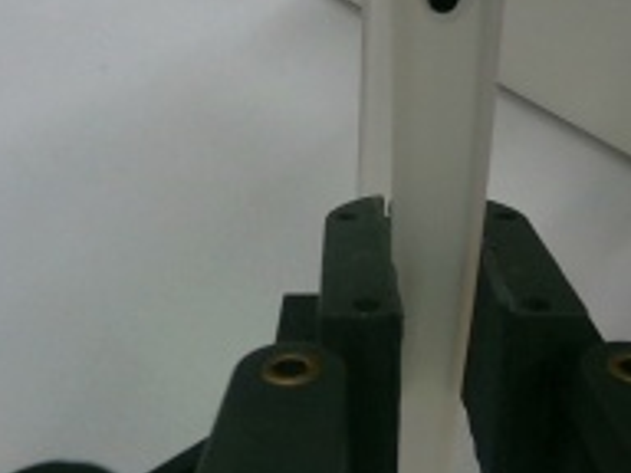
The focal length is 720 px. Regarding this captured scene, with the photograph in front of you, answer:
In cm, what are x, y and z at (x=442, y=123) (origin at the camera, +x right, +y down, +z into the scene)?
(1.3, -1.2, 7.2)

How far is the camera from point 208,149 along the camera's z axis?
261 mm

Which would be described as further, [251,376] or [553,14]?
[553,14]

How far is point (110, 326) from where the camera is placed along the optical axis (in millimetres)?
210

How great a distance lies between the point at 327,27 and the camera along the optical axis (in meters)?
0.315

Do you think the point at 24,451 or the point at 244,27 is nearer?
the point at 24,451

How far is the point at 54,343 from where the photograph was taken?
0.206 metres

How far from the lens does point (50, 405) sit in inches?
7.63

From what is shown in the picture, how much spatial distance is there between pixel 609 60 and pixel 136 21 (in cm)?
19.7

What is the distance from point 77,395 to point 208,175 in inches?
3.50

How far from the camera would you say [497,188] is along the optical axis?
0.827 ft

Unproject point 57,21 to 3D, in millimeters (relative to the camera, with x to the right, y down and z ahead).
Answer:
(-110, -92, 309)

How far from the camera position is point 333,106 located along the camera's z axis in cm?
28.0

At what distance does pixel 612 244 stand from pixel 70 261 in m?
0.177

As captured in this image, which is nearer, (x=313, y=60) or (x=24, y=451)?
(x=24, y=451)

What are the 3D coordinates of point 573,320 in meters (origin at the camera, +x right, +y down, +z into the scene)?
(0.028, 0.009, 0.077)

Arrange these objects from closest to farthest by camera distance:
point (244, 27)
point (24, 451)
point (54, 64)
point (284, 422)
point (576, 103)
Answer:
point (284, 422) < point (24, 451) < point (576, 103) < point (54, 64) < point (244, 27)

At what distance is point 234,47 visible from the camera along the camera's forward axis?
303mm

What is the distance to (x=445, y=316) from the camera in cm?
8.6

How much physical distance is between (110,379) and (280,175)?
92 millimetres

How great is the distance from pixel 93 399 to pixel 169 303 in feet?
0.114

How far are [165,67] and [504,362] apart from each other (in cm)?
24.3

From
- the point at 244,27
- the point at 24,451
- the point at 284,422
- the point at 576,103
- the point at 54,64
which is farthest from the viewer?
the point at 244,27
